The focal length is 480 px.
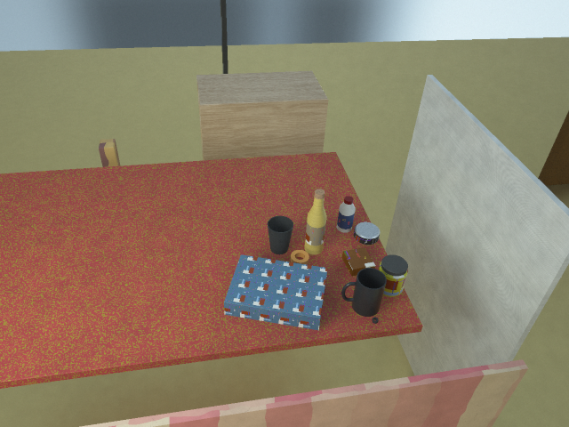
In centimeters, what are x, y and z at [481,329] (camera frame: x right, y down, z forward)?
(68.8, 40.6, 169.2)

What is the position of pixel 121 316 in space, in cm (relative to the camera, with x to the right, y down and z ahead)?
(-45.2, 28.4, 134.0)

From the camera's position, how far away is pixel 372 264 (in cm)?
149.5

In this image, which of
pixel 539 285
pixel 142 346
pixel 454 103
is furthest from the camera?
pixel 454 103

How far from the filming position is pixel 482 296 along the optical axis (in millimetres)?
1669

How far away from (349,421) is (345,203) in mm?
793

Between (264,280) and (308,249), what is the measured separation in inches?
8.89

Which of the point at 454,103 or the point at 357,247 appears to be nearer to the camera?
the point at 357,247

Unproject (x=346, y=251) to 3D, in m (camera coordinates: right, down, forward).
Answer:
(0.196, 0.120, 1.537)

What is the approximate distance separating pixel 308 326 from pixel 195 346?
0.309m

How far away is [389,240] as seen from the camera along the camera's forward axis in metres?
2.450

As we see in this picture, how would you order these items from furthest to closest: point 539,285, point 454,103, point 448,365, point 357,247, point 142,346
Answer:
point 448,365, point 454,103, point 357,247, point 539,285, point 142,346

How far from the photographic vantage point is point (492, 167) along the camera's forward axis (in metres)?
1.547

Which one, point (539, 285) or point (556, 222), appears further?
point (539, 285)

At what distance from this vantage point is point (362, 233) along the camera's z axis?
1.601m

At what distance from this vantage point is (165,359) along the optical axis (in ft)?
4.069

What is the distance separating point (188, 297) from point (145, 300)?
12.0cm

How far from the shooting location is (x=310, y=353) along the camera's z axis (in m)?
2.356

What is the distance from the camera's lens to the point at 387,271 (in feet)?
4.531

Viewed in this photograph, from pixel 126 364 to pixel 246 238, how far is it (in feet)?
1.828

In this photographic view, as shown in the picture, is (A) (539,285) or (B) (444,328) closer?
(A) (539,285)

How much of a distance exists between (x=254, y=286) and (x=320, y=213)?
297 millimetres

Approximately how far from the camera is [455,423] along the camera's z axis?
1034mm
